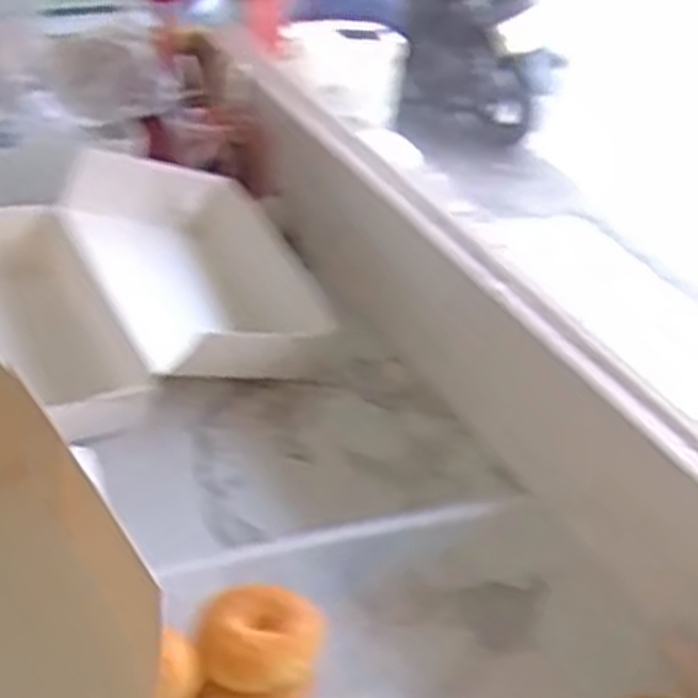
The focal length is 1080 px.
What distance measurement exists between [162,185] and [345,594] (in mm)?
373

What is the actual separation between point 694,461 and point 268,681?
10.78 inches

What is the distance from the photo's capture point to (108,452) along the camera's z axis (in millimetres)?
739

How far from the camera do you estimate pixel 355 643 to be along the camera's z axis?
2.129 feet

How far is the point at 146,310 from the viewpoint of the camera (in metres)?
0.914

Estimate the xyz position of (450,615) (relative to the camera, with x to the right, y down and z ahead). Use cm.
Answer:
(6.3, 16.7, 67.0)

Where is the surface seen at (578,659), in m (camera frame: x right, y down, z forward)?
(0.136, 0.185, 0.634)

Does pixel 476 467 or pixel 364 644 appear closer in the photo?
pixel 364 644

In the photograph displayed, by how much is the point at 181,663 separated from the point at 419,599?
177 millimetres

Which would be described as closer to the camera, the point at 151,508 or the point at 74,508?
the point at 74,508

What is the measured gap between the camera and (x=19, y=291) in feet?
2.820

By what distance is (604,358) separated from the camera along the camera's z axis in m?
0.701

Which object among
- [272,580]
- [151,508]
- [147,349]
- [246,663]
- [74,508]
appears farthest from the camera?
[147,349]

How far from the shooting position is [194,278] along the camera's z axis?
3.023 feet

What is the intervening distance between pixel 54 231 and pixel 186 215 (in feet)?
0.356

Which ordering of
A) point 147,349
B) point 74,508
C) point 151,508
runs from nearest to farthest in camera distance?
point 74,508, point 151,508, point 147,349

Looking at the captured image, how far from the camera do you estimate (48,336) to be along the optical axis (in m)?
0.898

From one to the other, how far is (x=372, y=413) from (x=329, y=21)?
2.234m

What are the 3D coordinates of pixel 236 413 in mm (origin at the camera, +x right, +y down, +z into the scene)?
(-84, 49, 805)

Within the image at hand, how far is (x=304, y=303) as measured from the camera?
38.40 inches

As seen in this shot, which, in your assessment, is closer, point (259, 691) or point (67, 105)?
point (259, 691)

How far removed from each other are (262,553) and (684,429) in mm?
257

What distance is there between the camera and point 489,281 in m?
0.769
